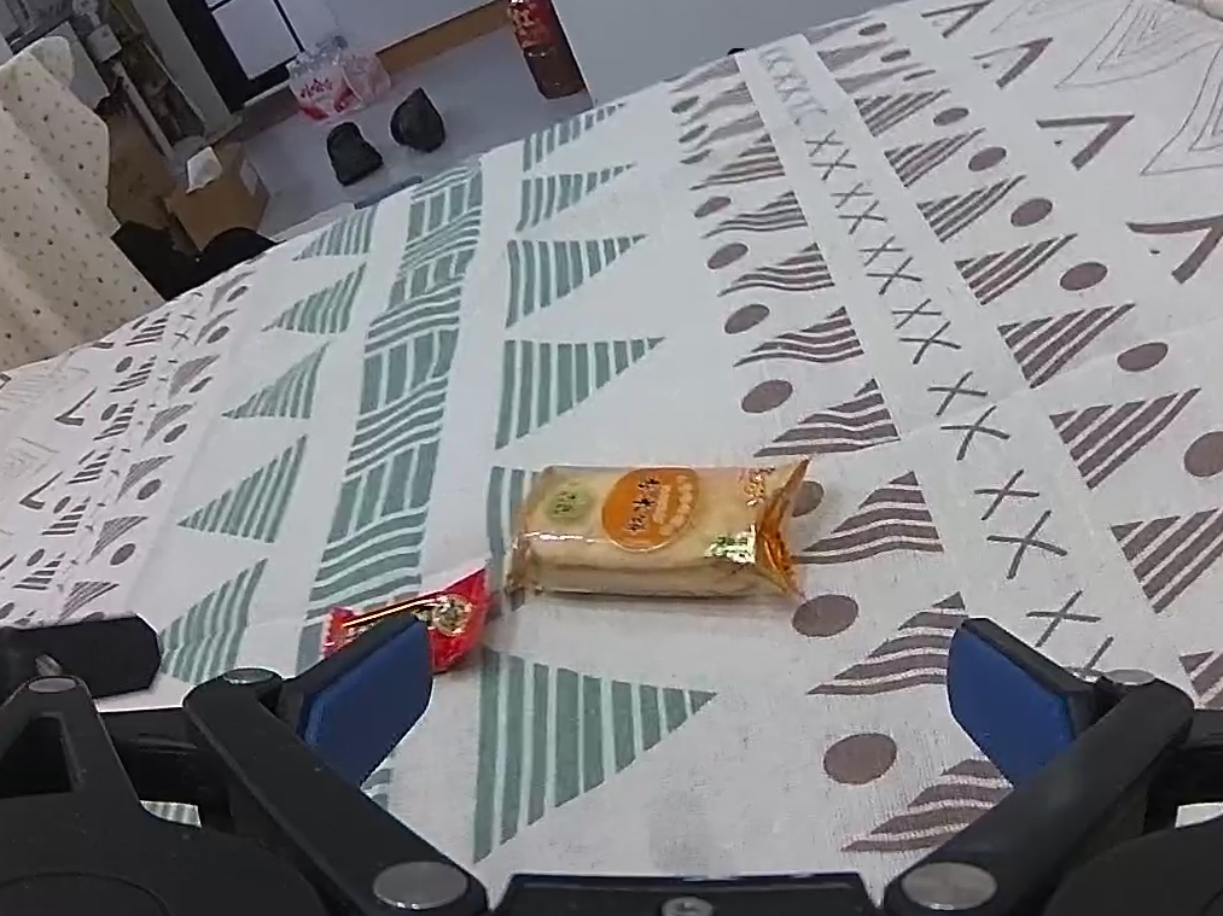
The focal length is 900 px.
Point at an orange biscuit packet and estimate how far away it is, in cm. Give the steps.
Pixel: (590, 531)
Edges: (656, 466), (659, 595)
Size in pixels = sqrt((659 - 656)^2 + (595 - 466)^2) = 129 px
Real size ≈ 3.9 cm
Depth = focal length * real size / size in pixels = 900 * 3.9 / 129 = 27.2 cm
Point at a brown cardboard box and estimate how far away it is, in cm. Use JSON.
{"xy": [236, 199], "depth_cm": 188.4}
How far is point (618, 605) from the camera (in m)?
0.270
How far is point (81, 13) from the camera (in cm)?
237.2
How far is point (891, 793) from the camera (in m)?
0.197
